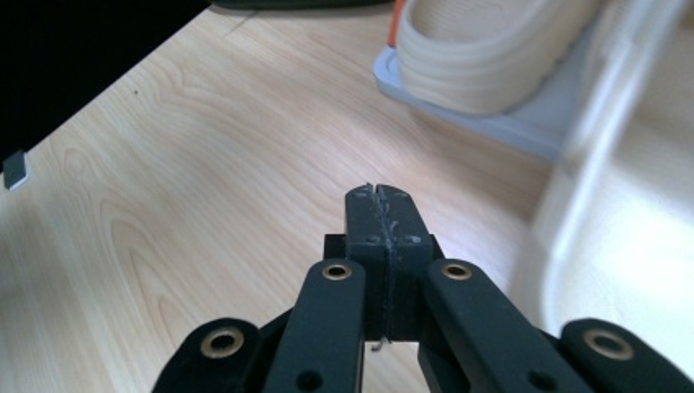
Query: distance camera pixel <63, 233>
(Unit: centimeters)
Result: about 27.8 centimeters
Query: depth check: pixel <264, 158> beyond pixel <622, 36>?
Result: yes
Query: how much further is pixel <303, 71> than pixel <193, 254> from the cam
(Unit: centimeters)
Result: about 6.4 centimeters
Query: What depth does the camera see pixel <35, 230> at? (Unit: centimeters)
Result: about 28.9 centimeters
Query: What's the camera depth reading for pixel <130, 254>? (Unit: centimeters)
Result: about 24.7 centimeters
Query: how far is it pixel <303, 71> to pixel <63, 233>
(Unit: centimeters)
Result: about 23.1 centimeters
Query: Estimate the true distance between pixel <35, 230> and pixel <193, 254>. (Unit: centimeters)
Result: about 16.7 centimeters
